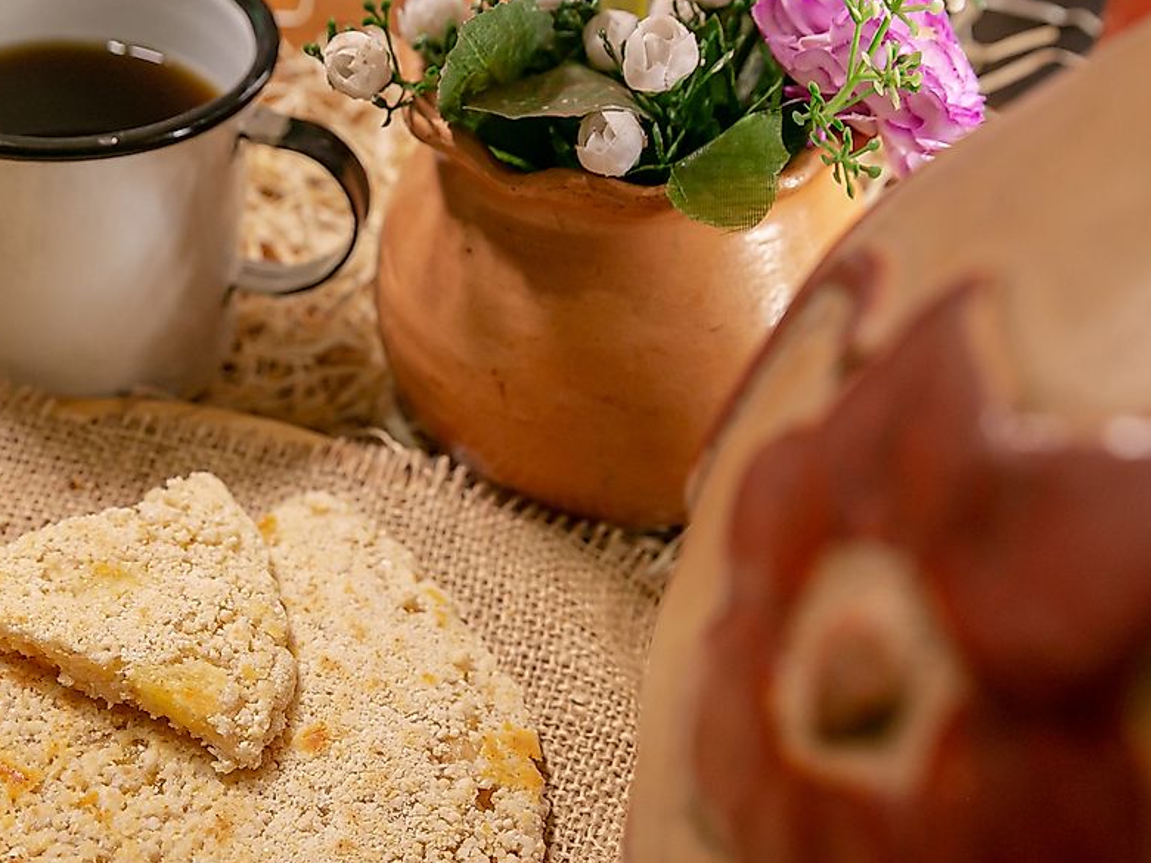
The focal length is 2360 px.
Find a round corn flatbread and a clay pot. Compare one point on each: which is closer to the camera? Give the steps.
Round corn flatbread: at (67, 856), depth ≈ 46.6 cm
Clay pot: at (580, 317), depth ≈ 53.5 cm
Depths: 46.6 < 53.5
Answer: round corn flatbread
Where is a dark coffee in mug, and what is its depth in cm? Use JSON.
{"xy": [58, 89], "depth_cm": 59.5}
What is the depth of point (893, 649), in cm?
34.2
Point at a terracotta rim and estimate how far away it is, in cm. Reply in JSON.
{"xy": [573, 177], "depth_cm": 51.0}
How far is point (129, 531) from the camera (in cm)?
51.0
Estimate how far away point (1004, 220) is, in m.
0.350
